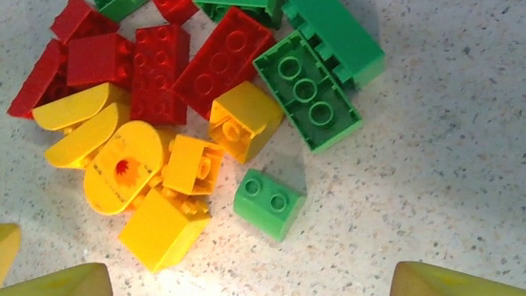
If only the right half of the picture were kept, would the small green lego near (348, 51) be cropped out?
no
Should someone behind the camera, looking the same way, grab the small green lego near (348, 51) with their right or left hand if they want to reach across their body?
left
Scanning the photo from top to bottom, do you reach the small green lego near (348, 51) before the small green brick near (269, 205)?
yes
